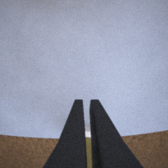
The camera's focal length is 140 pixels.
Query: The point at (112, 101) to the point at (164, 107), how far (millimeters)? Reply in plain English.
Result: A string stretched from the point at (112, 101) to the point at (164, 107) would measure 156 mm.
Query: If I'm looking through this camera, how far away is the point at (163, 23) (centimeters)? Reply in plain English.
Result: In camera coordinates, the point at (163, 23) has a depth of 19.8 cm.
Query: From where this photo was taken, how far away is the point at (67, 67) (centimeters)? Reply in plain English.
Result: The depth of the point at (67, 67) is 24.9 cm.
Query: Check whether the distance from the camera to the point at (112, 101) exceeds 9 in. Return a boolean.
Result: True
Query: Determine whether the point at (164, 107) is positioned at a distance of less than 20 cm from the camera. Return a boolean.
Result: False
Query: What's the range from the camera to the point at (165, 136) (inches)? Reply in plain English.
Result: Seen from the camera, the point at (165, 136) lies at a depth of 71.0 in.
